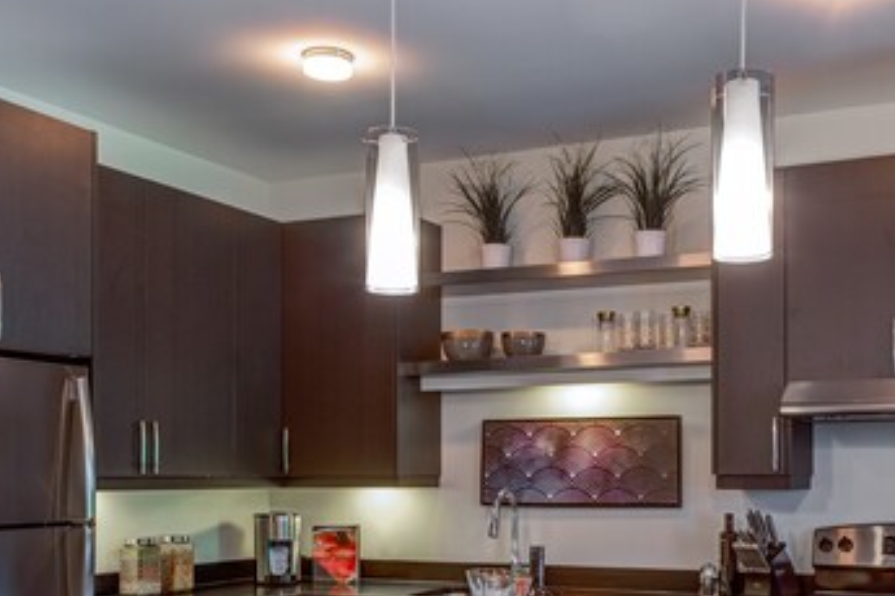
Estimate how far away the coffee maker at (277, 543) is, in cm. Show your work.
Endpoints: (277, 510), (277, 585)
Actual size ≈ 31.8 cm
Size in the image = 585 - 510 = 75 px
Focal length ≈ 1160 px
Depth = focal length × actual size / size in the image = 1160 × 31.8 / 75 = 491.8 cm
